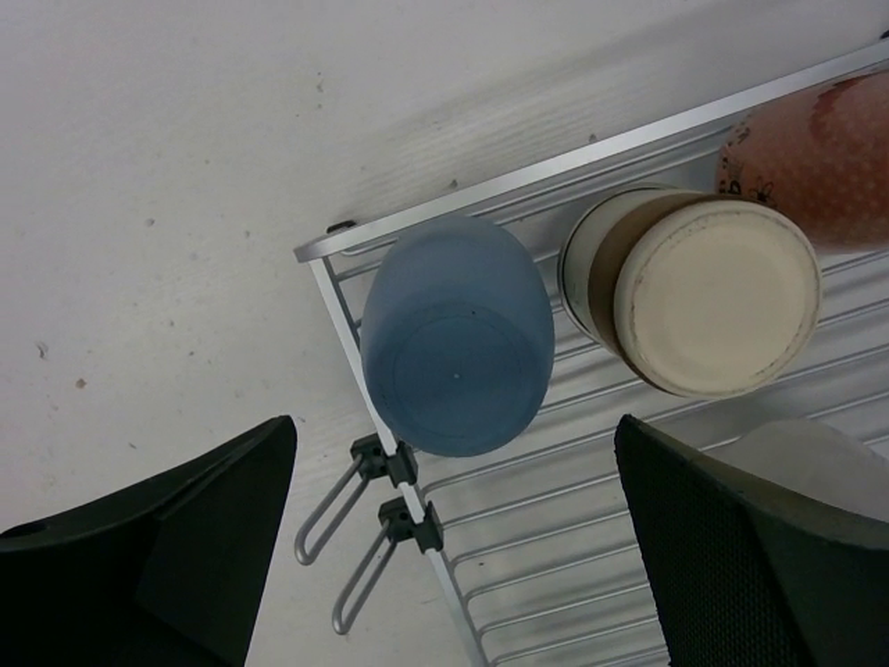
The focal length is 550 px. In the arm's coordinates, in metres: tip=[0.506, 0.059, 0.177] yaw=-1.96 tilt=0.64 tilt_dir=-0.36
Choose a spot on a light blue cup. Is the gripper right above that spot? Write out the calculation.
Light blue cup: pixel (456, 341)
Going straight down, the gripper lands at: (451, 396)
Gap right in the image ≈ 0.001 m
Gap up in the image ≈ 0.017 m
Image right, in the arm's axes = (cos(yaw), sin(yaw)) = (cos(-1.96), sin(-1.96)) = (-0.379, -0.925)
Image up, in the arm's axes = (-sin(yaw), cos(yaw)) = (0.925, -0.379)
Move = gap right × image right + gap up × image up = 0.001 × (-0.379, -0.925) + 0.017 × (0.925, -0.379) = (0.015, -0.007) m
Goal = tip + move = (0.506, 0.059) + (0.015, -0.007) = (0.521, 0.052) m
Distance to move = √(0.015² + (-0.007)²) = 0.017 m
Lined up (within 0.02 m)? 0.017 < 0.02, so yes
